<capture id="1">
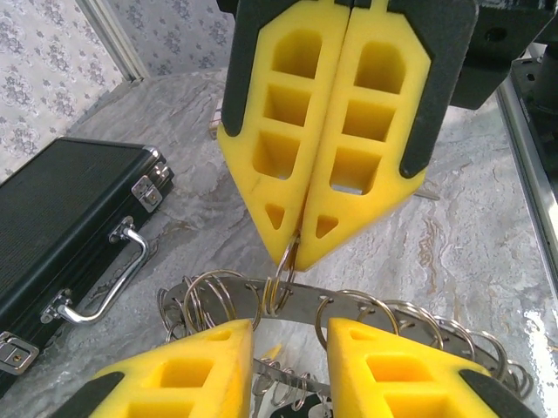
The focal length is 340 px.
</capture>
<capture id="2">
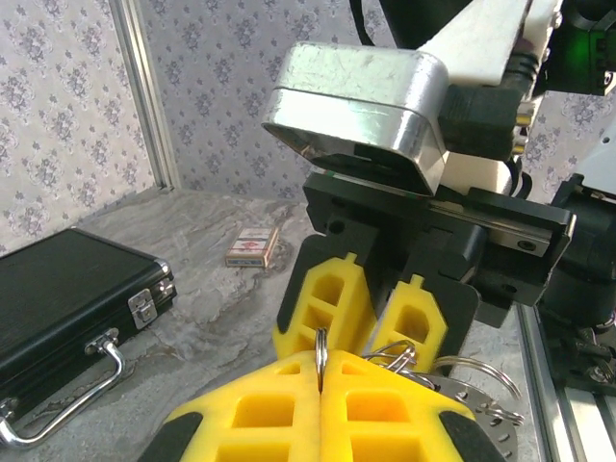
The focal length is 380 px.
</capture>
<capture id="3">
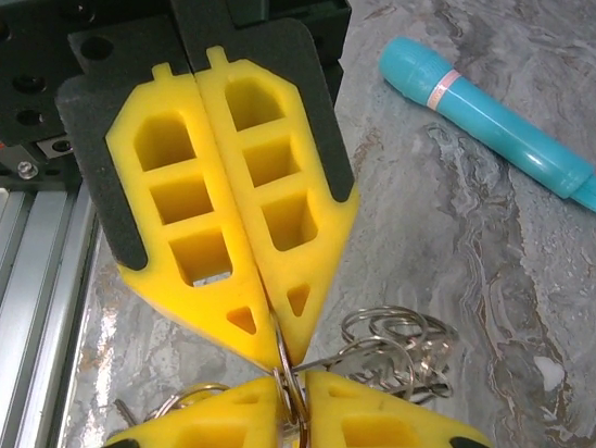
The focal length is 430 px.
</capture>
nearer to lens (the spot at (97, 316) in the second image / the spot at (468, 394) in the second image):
The spot at (468, 394) in the second image
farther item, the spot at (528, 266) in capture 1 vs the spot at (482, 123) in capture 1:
The spot at (482, 123) in capture 1
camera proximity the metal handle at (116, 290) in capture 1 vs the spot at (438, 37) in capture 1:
The spot at (438, 37) in capture 1
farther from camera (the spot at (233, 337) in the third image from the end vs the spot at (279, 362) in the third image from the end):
The spot at (279, 362) in the third image from the end
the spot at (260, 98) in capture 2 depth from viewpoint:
74.8cm
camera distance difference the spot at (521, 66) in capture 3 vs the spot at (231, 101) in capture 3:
36.7cm
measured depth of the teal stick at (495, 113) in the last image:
35.5cm
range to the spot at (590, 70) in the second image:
17.5cm
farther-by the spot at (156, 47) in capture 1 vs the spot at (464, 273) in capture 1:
49.8cm
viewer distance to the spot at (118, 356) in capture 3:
24.8cm
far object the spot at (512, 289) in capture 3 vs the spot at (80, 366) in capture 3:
The spot at (512, 289) in capture 3
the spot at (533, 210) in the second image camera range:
12.7cm
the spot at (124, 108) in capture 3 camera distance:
8.2cm
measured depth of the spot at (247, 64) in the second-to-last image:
72.3cm
